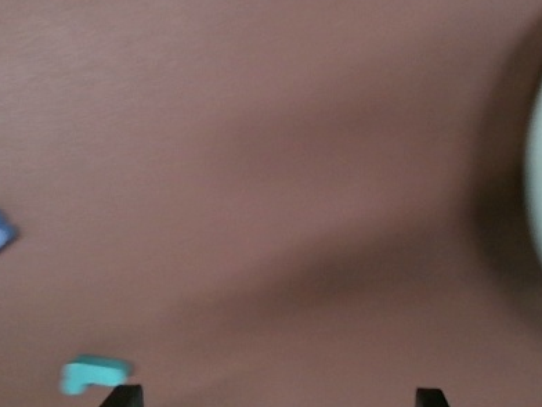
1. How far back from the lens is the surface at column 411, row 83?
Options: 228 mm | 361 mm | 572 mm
228 mm
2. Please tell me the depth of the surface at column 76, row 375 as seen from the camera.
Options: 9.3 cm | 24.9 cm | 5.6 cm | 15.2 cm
24.9 cm
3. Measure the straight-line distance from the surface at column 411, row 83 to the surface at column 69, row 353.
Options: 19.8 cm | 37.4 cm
19.8 cm
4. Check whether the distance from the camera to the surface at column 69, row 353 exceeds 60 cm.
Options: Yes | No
No
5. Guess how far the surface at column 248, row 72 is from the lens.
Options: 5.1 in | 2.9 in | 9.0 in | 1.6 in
9.0 in
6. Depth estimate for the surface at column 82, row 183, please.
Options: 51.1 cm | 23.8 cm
23.8 cm
